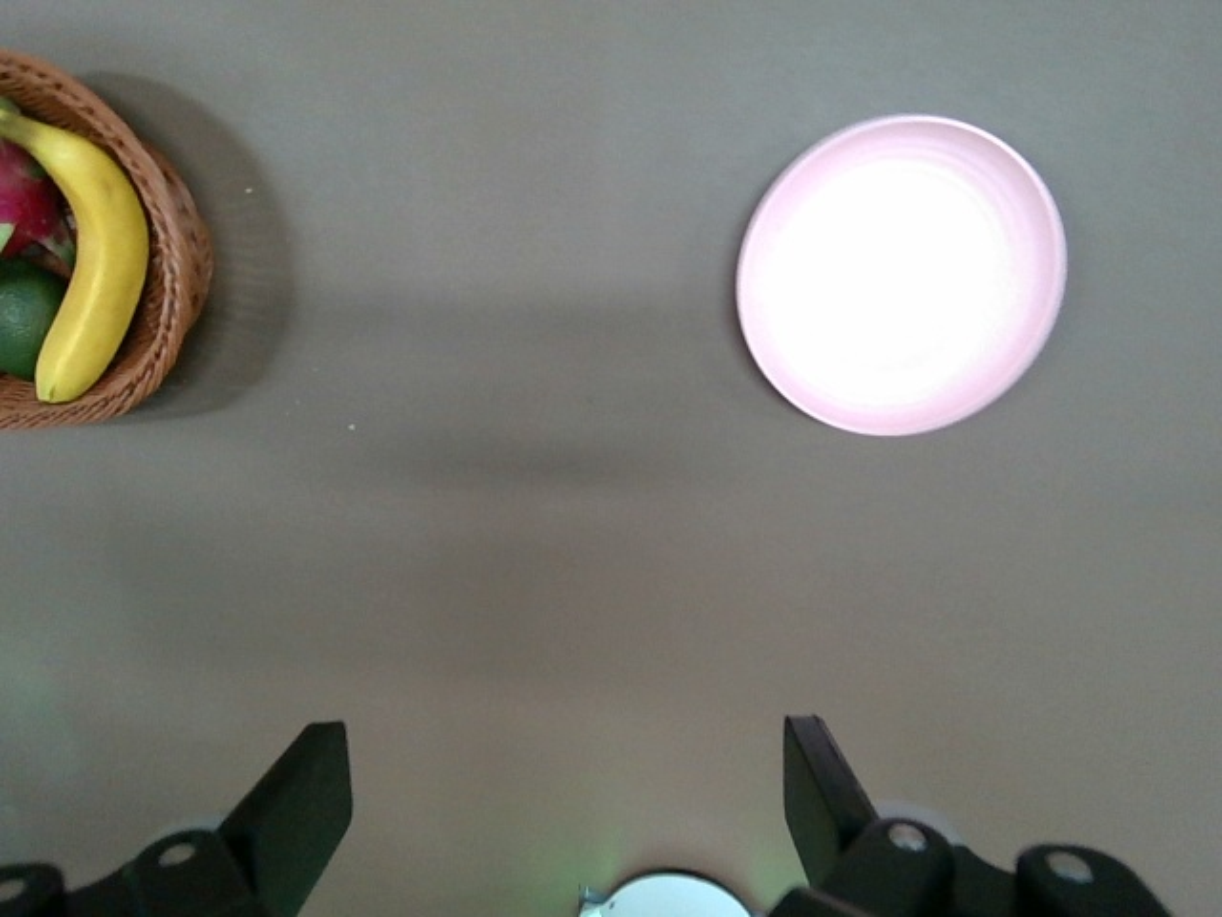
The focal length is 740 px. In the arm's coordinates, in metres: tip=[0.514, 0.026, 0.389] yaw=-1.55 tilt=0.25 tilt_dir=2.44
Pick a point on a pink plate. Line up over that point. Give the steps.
Pink plate: pixel (902, 262)
Spot straight below the gripper: (685, 385)
Offset right in the picture: about 0.138 m
Offset up in the picture: about 0.085 m
Picture right, in the arm's axes = (cos(yaw), sin(yaw)) = (cos(-1.55), sin(-1.55)) = (0.021, -1.000)
Picture up, in the arm's axes = (-sin(yaw), cos(yaw)) = (1.000, 0.021)
Move = offset right * picture right + offset up * picture up = 0.138 * (0.021, -1.000) + 0.085 * (1.000, 0.021) = (0.088, -0.136) m
Goal = tip + move = (0.514, 0.026) + (0.088, -0.136) = (0.602, -0.110) m
Distance to move = sqrt(0.088^2 + (-0.136)^2) = 0.162 m
Already lined up (within 0.02 m)? 0.162 >= 0.02, so no
